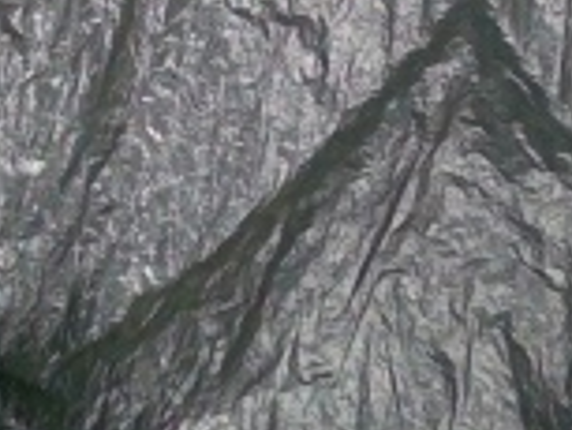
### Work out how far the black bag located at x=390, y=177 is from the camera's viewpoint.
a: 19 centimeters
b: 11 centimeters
b: 11 centimeters

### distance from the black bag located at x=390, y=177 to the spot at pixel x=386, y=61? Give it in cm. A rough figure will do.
2 centimeters

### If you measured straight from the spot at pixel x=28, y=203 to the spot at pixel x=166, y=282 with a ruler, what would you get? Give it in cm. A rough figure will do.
2 centimeters

